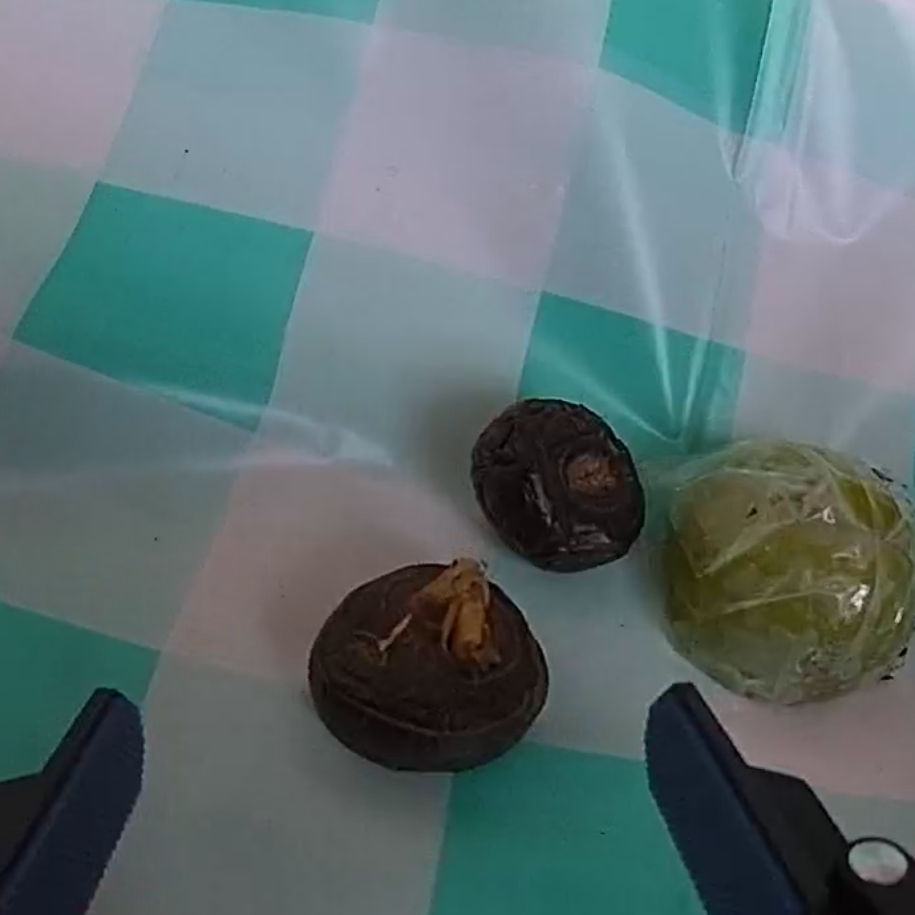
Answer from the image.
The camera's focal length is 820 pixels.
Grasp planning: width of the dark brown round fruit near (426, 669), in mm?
39
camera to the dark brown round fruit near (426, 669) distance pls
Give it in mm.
133
